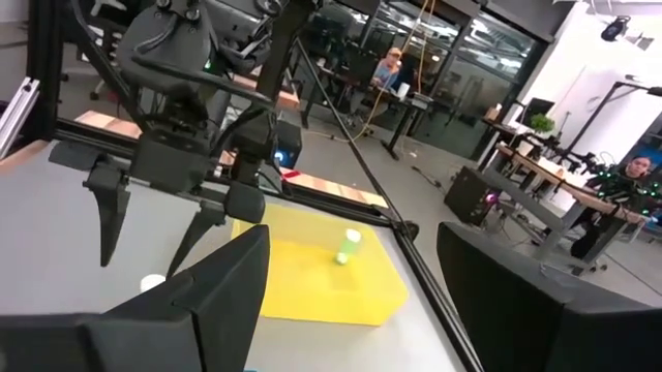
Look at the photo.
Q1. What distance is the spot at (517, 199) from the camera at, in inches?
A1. 122.1

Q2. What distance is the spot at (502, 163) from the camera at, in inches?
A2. 143.3

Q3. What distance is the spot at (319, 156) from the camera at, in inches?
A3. 133.8

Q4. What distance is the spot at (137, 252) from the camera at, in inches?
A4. 17.7

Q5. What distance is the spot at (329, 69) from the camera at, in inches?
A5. 148.8

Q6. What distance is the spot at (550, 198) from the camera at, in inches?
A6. 121.4

